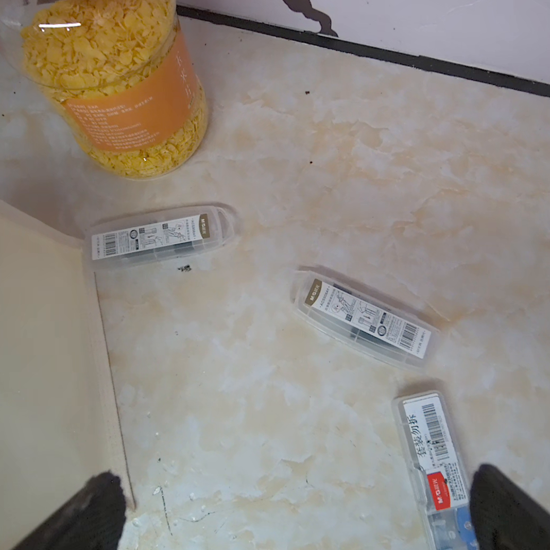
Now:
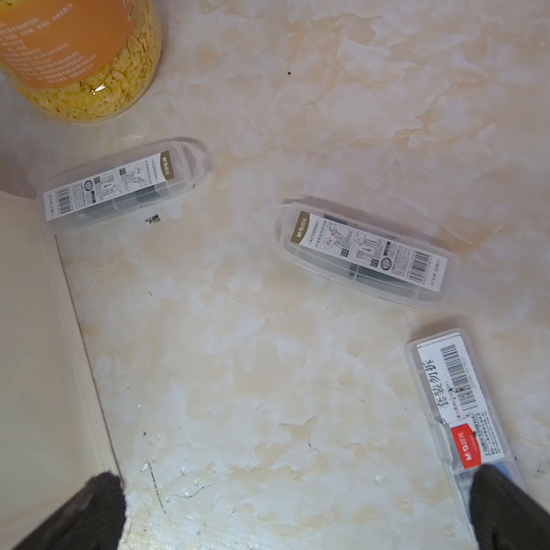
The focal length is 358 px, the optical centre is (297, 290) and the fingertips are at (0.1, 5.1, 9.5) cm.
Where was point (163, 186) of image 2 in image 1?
[199, 242]
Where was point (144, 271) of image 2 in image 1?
[172, 313]
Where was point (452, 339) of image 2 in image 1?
[431, 399]
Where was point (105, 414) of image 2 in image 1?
[124, 439]
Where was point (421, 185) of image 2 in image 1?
[412, 268]
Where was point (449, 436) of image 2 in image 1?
[425, 481]
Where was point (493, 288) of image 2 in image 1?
[465, 359]
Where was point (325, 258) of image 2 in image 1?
[331, 320]
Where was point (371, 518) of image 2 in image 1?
out of view
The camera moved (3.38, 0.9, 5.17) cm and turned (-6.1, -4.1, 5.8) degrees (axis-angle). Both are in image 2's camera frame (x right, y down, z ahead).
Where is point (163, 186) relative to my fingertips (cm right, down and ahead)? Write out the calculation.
In image 1: (199, 242)
Lens distortion: small
With the camera's turn undone = (199, 242) rotated by (6.1, 4.1, -5.8) degrees = (218, 213)
Parallax in x = 218 - 163 = 55 px
Pixels from centre = 218 - 297 = -79 px
Depth = (focal length * move right - pixels from centre * move ahead) / parallax = (358 * 3.38 - (-79) * 5.17) / 55 = (1210.04 - (-408.43)) / 55 = 1618.47 / 55 = 29.4 cm
Right of the camera: about -11.0 cm
Down from the camera: about -8.0 cm
Offset = (right, down, depth) - fingertips = (-11.0, -8.0, 29.4) - (0.1, 5.1, 9.5) = (-11.1, -13.1, 19.9) cm
If I closed now, would that point be between the fingertips? no
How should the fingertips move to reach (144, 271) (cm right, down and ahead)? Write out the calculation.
In image 1: (172, 313)
Lens distortion: small
With the camera's turn undone = (172, 313) rotated by (6.1, 4.1, -5.8) degrees = (201, 286)
Parallax in x = 201 - 144 = 57 px
Pixels from centre = 201 - 297 = -96 px
Depth = (focal length * move right - pixels from centre * move ahead) / parallax = (358 * 3.38 - (-96) * 5.17) / 57 = (1210.04 - (-496.32)) / 57 = 1706.36 / 57 = 29.9 cm
Right of the camera = (x - centre x) * depth / focal length = (144 - 297) * 29.9 / 358 = -12.8 cm
Down from the camera = (y - centre y) * depth / focal length = (271 - 290) * 29.9 / 358 = -1.6 cm
Offset = (right, down, depth) - fingertips = (-12.8, -1.6, 29.9) - (0.1, 5.1, 9.5) = (-12.9, -6.7, 20.4) cm
If I closed now, would that point be between the fingertips? no
